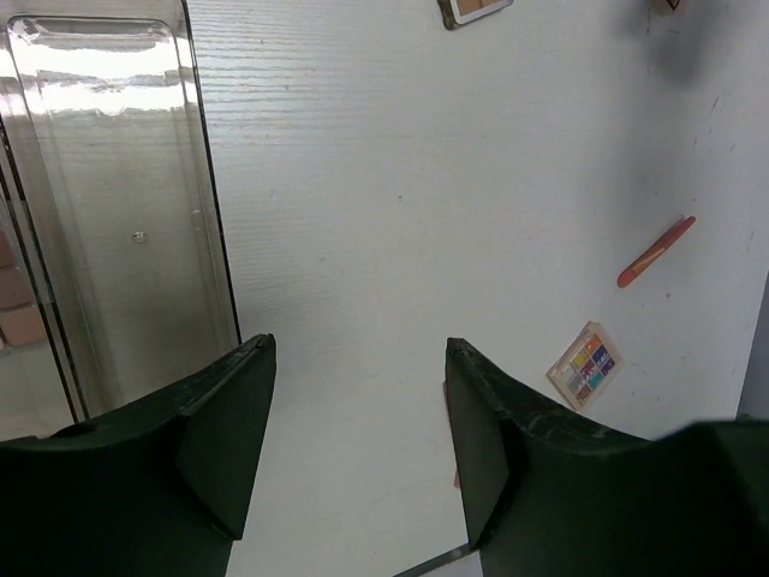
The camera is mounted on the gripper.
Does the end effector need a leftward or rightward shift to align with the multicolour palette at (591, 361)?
Right.
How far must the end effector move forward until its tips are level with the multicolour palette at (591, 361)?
About 16.3cm.
